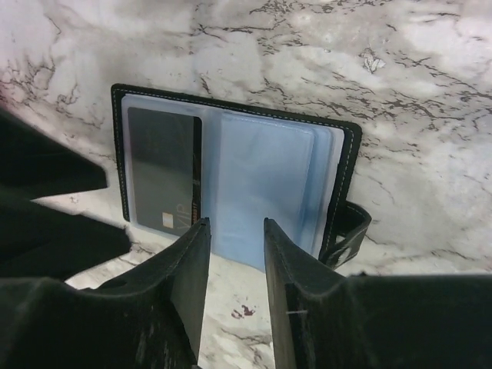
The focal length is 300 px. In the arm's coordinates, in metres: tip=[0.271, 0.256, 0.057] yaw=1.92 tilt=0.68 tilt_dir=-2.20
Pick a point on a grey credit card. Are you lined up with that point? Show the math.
Grey credit card: pixel (164, 138)
Spot straight below the gripper: (261, 203)
Offset right in the image ≈ -0.064 m
Offset up in the image ≈ 0.035 m
Image right, in the arm's axes = (cos(yaw), sin(yaw)) = (cos(1.92), sin(1.92)) = (-0.342, 0.940)
Image up, in the arm's axes = (-sin(yaw), cos(yaw)) = (-0.940, -0.342)
Move = offset right · image right + offset up · image up = -0.064 · (-0.342, 0.940) + 0.035 · (-0.940, -0.342) = (-0.011, -0.072) m
Goal = tip + move = (0.271, 0.256) + (-0.011, -0.072) = (0.260, 0.184) m
Distance to move = √((-0.011)² + (-0.072)²) = 0.073 m
Lined up (within 0.02 m)? 0.073 ≥ 0.02, so no
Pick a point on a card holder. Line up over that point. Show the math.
Card holder: pixel (229, 163)
Spot straight below the gripper: (261, 203)
Offset right in the image ≈ -0.019 m
Offset up in the image ≈ 0.023 m
Image right, in the arm's axes = (cos(yaw), sin(yaw)) = (cos(1.92), sin(1.92)) = (-0.342, 0.940)
Image up, in the arm's axes = (-sin(yaw), cos(yaw)) = (-0.940, -0.342)
Move = offset right · image right + offset up · image up = -0.019 · (-0.342, 0.940) + 0.023 · (-0.940, -0.342) = (-0.015, -0.026) m
Goal = tip + move = (0.271, 0.256) + (-0.015, -0.026) = (0.256, 0.230) m
Distance to move = √((-0.015)² + (-0.026)²) = 0.030 m
Lined up before the move (within 0.02 m)? 0.030 ≥ 0.02, so no
